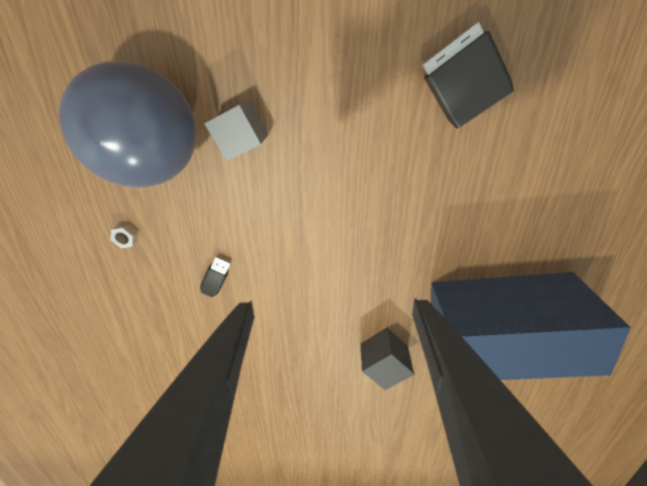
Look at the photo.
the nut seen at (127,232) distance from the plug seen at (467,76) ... 25.1 cm
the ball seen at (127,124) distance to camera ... 16.3 cm
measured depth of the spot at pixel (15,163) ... 24.2 cm
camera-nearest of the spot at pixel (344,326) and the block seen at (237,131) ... the block seen at (237,131)
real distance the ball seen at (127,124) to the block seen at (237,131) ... 5.7 cm
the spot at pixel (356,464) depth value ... 40.9 cm
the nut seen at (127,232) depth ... 25.6 cm
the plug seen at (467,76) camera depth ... 19.1 cm
